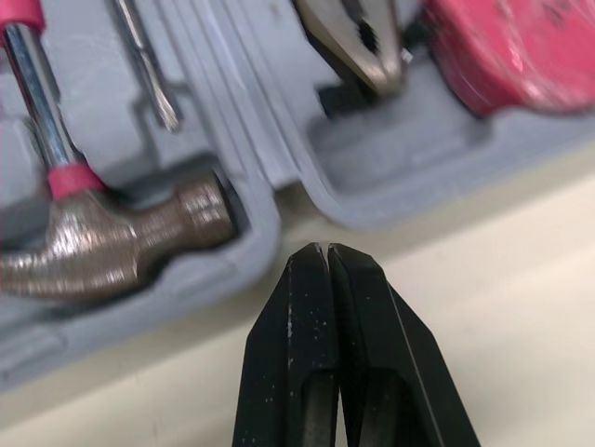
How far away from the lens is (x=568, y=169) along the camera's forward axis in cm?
11.1

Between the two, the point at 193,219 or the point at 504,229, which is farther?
the point at 504,229

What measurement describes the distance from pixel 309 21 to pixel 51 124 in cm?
7.3

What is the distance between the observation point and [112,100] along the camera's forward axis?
0.092 m

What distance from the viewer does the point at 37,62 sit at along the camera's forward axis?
9.7 cm

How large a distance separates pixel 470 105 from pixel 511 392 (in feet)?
0.272

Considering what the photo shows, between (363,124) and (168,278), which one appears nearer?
(168,278)

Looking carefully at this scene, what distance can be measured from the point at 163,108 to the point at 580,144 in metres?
0.108

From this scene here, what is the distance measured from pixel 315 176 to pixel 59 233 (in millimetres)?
63

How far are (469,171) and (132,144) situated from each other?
0.085 m

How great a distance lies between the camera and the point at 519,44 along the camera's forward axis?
91 mm

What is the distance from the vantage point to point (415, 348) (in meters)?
0.063

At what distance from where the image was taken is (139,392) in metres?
0.103

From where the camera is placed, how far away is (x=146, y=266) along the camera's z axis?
88mm

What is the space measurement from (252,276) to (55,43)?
80mm

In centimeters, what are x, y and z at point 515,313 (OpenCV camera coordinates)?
(6.4, 2.6, 10.6)

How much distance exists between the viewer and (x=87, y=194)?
0.090m

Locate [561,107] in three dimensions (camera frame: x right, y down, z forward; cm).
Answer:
(6.6, -3.0, 9.1)

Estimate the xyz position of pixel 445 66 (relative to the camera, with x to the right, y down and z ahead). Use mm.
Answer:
(43, -46, 104)

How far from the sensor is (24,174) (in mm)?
91
